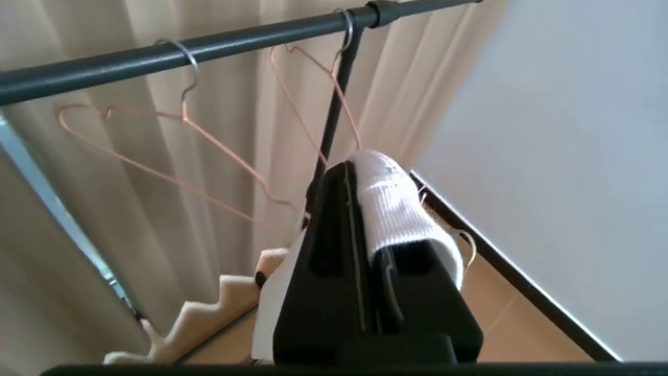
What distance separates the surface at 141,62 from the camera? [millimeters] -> 287 millimeters.
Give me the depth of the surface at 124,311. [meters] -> 0.905 meters.
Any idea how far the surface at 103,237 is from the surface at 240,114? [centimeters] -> 36.8 centimeters.
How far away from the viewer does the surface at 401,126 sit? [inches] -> 55.0 inches.
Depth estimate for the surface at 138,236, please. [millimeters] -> 799 millimeters.
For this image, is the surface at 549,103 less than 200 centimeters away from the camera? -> Yes.
